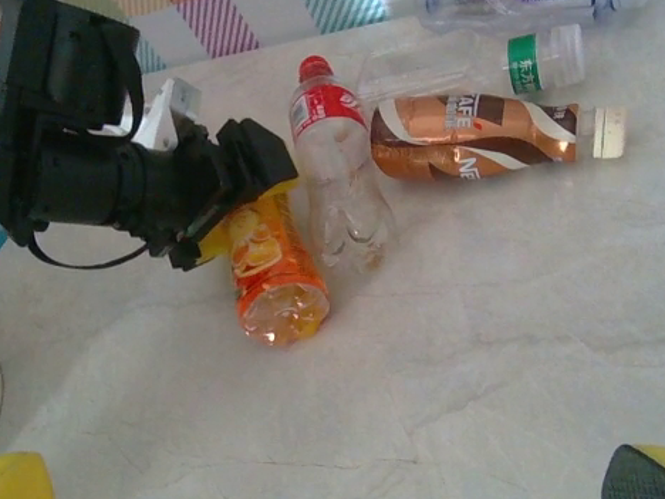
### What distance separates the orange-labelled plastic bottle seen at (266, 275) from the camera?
around 37.1 cm

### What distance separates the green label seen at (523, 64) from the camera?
around 39.8 cm

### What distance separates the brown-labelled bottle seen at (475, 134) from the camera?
around 37.0 cm

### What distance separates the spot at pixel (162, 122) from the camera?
around 40.4 cm

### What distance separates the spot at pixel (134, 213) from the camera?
around 36.1 cm

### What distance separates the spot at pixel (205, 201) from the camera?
around 37.8 cm

